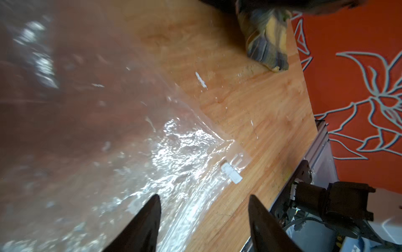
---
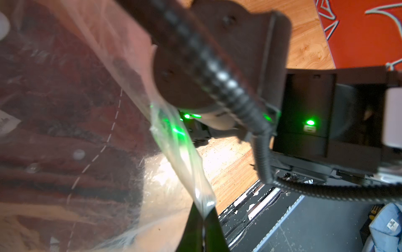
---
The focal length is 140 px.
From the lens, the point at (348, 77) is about 81 mm away.
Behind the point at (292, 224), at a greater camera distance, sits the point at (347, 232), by 84 mm.
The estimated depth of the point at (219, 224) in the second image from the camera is 71 mm.
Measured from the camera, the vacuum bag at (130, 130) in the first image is 169 mm away.
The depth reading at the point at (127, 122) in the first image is 167 mm.
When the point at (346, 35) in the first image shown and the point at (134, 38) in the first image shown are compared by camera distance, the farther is the point at (346, 35) in the first image shown.
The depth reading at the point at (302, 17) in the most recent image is 403 mm.
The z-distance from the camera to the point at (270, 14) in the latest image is 63 mm.
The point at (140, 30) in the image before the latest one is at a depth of 179 mm.
